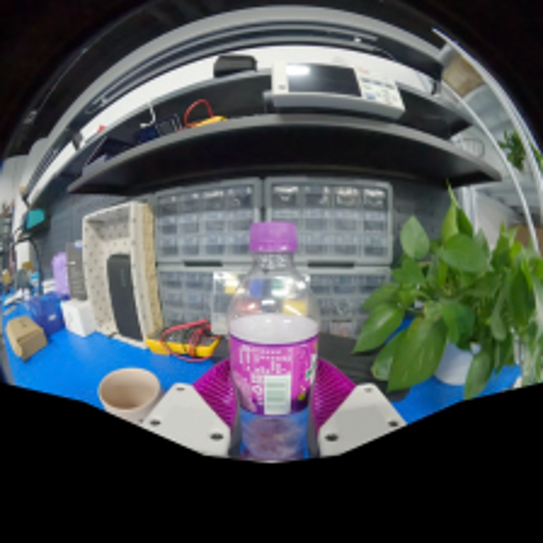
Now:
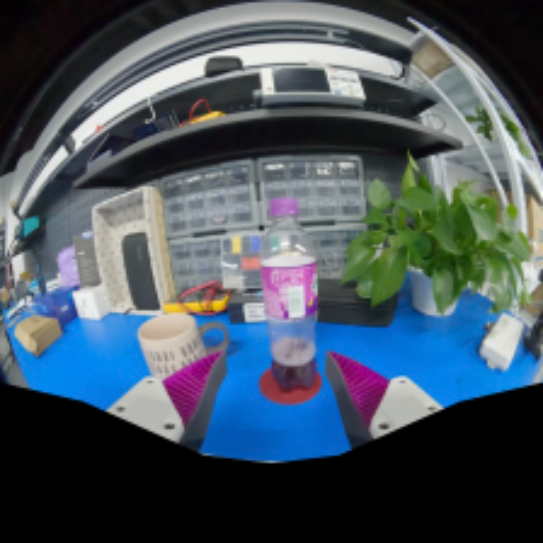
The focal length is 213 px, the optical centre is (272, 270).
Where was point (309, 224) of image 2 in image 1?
[321, 264]
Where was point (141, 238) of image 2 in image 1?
[125, 262]
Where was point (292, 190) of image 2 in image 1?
[305, 220]
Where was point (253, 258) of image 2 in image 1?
hidden
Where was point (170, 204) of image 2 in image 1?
[163, 224]
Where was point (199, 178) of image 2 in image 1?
[196, 196]
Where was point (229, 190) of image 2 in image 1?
[228, 214]
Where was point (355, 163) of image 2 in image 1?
[384, 192]
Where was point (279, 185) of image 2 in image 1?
[290, 213]
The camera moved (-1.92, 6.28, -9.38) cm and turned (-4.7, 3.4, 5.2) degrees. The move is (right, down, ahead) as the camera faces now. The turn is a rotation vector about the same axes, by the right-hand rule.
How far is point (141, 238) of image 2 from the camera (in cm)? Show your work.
Same point in image 1: (125, 262)
Lens distortion: too large to triangulate
Depth ≈ 46.6 cm
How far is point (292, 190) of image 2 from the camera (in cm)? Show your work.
Same point in image 1: (305, 220)
Lens distortion: small
Without the rotation = (305, 220) rotated by (4.7, -3.4, -5.2) degrees = (287, 199)
Parallax in y = 199 - 190 = 9 px, too small to triangulate
Depth ≈ 50.8 cm
